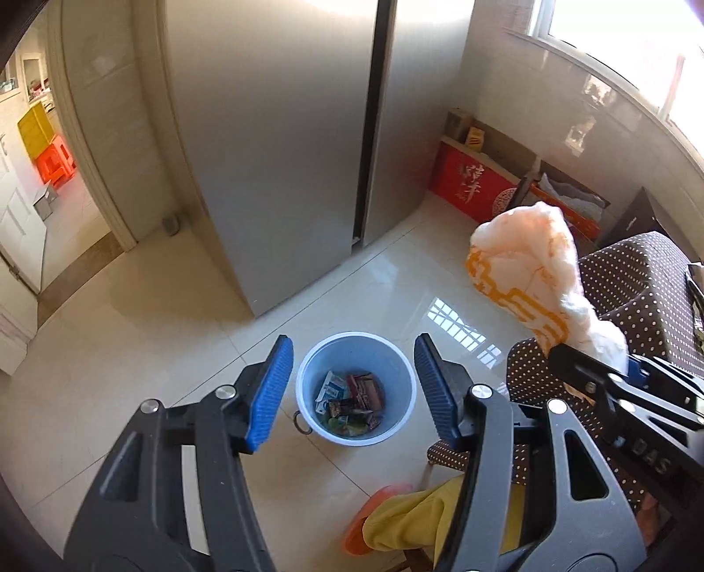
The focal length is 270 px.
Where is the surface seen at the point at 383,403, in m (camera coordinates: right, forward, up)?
(0.078, 0.665, -0.342)

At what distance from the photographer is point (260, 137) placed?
419mm

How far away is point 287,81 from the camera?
368mm

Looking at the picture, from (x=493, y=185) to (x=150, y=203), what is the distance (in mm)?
1483

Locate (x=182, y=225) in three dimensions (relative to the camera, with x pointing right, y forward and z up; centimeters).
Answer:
(-77.1, 104.1, 21.8)

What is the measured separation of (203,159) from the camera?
1.200ft

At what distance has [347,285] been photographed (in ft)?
3.084

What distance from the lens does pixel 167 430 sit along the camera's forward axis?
6.1cm

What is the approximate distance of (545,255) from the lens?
0.106 metres

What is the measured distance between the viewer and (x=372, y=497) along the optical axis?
535 mm

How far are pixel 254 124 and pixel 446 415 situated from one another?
0.476 meters

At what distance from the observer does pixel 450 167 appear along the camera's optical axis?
113.5 centimetres

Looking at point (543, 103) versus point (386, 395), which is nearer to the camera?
point (386, 395)

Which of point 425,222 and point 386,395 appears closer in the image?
point 386,395

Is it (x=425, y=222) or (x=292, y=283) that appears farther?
(x=425, y=222)

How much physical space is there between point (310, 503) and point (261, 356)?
18.27 inches

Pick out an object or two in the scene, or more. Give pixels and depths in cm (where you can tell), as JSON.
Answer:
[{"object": "doorway", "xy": [44, 176]}, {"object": "light blue trash bin", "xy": [392, 352], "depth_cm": 55.3}, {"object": "orange slipper", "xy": [356, 539]}, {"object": "steel fridge", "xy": [286, 132], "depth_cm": 45.1}]

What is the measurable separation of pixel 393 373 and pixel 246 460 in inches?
18.83
